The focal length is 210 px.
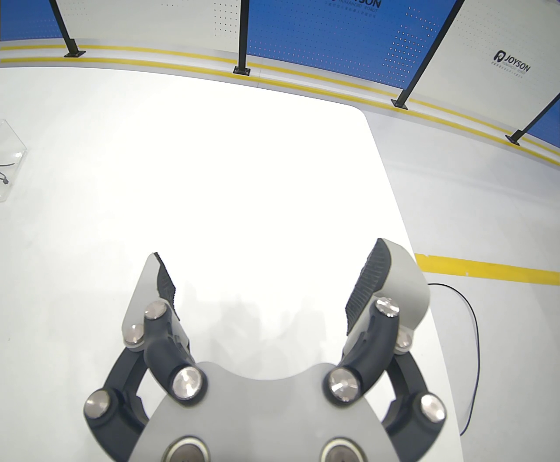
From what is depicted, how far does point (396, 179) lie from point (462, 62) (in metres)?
1.296

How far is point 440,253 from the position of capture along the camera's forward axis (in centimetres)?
108.9

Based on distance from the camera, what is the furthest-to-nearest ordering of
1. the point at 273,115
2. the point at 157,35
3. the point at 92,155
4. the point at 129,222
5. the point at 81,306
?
the point at 157,35, the point at 273,115, the point at 92,155, the point at 129,222, the point at 81,306

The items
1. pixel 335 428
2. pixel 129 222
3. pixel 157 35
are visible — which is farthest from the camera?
pixel 157 35

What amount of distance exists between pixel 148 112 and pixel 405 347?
15.56 inches

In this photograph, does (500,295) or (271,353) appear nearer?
(271,353)

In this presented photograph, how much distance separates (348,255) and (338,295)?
0.155ft

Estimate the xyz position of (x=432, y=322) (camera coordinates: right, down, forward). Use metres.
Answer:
(0.158, 0.104, 0.208)

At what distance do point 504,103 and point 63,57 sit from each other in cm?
376.6

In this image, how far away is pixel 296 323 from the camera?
189 mm

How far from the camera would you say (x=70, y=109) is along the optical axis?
295 mm

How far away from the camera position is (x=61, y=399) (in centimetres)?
13.3

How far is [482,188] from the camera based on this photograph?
151.6 centimetres

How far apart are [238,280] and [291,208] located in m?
0.106

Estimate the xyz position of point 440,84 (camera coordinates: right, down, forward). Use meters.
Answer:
(1.436, -1.183, 1.786)

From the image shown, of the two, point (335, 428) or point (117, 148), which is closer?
point (335, 428)

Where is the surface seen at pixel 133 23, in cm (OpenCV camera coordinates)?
(-96.1, -131.2, 133.8)

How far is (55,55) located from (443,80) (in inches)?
121.72

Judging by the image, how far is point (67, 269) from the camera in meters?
0.181

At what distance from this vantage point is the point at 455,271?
103.5cm

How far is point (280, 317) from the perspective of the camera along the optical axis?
0.190 metres

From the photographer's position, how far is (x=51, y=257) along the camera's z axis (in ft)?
0.603

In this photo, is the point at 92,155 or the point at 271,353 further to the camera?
the point at 92,155
